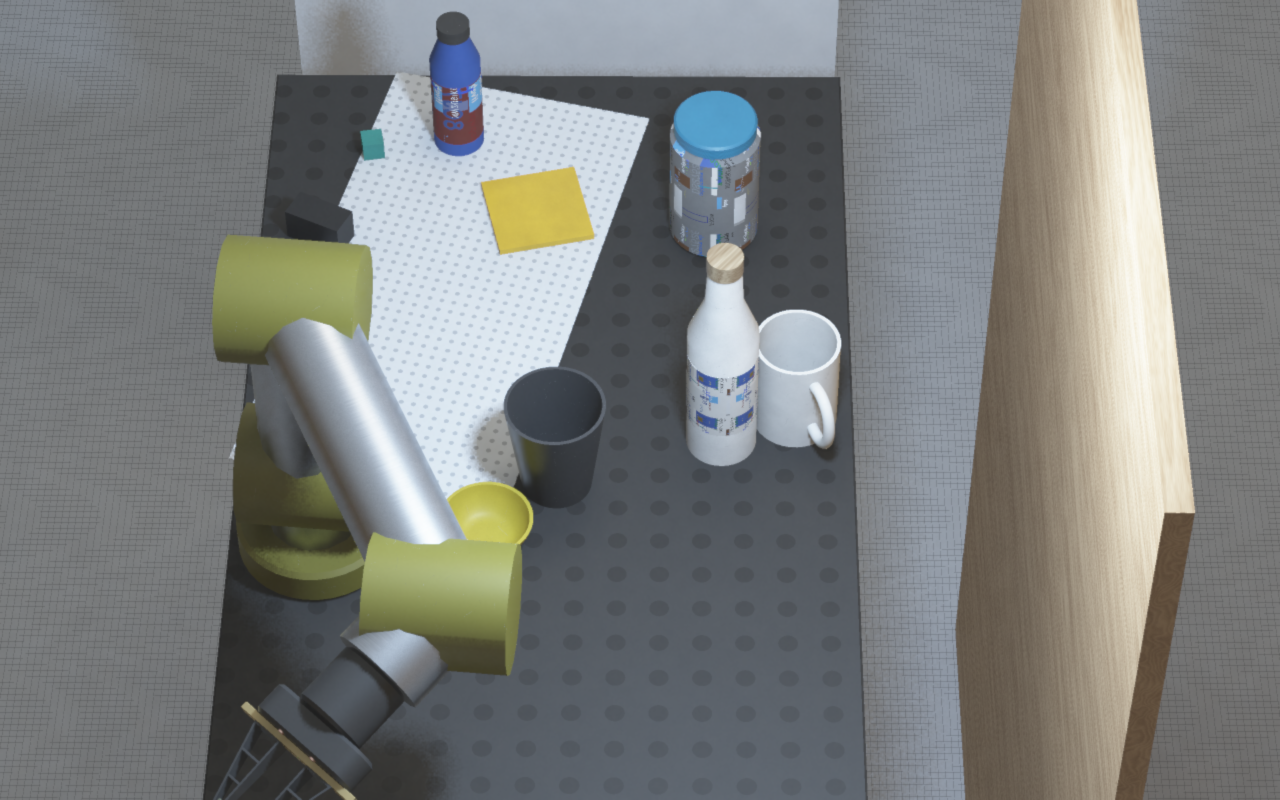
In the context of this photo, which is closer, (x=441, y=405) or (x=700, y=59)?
(x=441, y=405)

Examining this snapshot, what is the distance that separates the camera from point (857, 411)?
4303 millimetres

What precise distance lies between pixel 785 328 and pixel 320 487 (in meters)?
0.44

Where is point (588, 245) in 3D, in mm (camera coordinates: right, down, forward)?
(-46, -138, 3284)

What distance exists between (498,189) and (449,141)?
0.07 m

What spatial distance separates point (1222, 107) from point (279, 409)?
2047 millimetres

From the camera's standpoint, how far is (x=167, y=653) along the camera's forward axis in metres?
4.08

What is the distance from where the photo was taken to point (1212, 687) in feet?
13.27

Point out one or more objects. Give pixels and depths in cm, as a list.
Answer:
- block (318, 220): 326.1 cm
- cup (555, 433): 310.8 cm

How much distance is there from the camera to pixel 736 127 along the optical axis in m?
3.18

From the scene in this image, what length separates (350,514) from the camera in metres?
2.76

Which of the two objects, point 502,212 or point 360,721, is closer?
point 360,721

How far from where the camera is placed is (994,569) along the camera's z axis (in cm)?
361.2

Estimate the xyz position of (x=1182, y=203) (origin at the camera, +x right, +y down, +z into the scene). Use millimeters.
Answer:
(669, -242, 4518)

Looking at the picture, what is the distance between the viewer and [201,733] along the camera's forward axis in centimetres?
400.8

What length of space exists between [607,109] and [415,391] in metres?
0.38

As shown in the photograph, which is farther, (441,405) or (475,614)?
(441,405)

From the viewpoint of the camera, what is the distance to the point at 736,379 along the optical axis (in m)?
3.04
